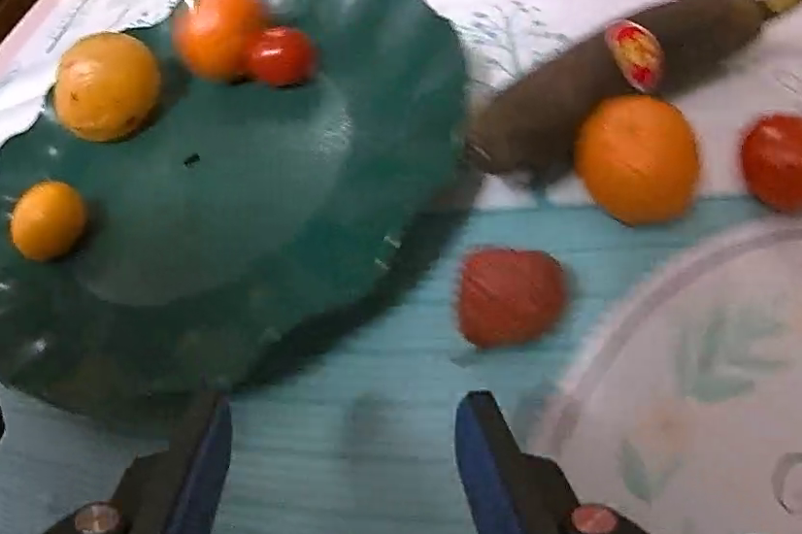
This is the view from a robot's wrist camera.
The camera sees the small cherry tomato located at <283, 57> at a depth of 0.249 m.
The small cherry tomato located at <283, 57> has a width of 0.031 m.
